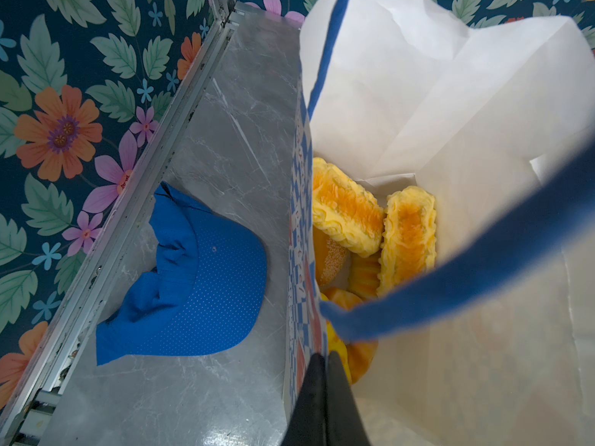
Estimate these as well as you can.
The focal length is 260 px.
Q: I need the approach-axis distance from the fingertips to the blue cloth near <189, 309>. Use cm.
A: 16.7
Q: Along the approach direction, how far is the paper bag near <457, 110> past the fingertips, in cm?
A: 16.0
Q: The paper bag - up or down from the tool axis in the wrist image?
A: up
Q: How far laterally do the gripper fingers have to travel to be aligned with the blue cloth near <189, 309>, in cm? Count right as positive.
A: -16.0
Q: To center the gripper on the paper bag, go left or right?
A: right
